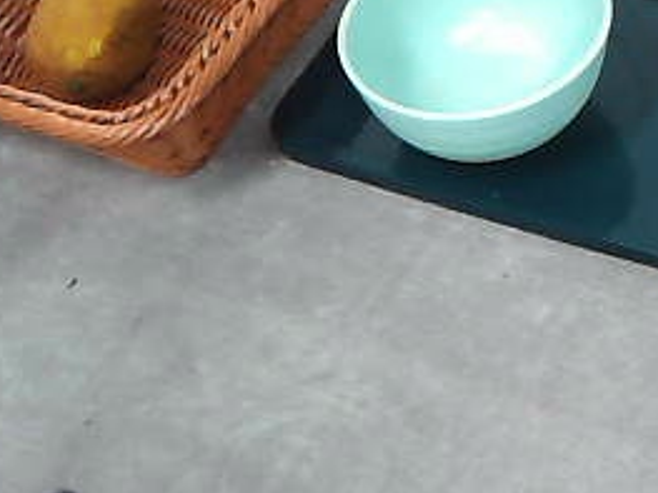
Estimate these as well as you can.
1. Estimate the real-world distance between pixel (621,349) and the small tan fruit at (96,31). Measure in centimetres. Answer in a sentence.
Going straight from pixel (621,349) to the small tan fruit at (96,31) covers 29.1 centimetres.
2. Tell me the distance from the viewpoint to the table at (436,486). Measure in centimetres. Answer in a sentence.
Seen from the camera, the table at (436,486) lies at a depth of 41.7 centimetres.
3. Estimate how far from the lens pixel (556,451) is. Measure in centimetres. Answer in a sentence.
The distance from the camera to pixel (556,451) comes out to 41.2 centimetres.
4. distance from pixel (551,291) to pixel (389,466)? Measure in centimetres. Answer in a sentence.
The distance of pixel (551,291) from pixel (389,466) is about 9.9 centimetres.
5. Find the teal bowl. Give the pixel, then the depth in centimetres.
(476,38), 53.1 centimetres
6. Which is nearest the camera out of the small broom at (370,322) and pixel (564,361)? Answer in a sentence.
I don't see the small broom anywhere in the frame.
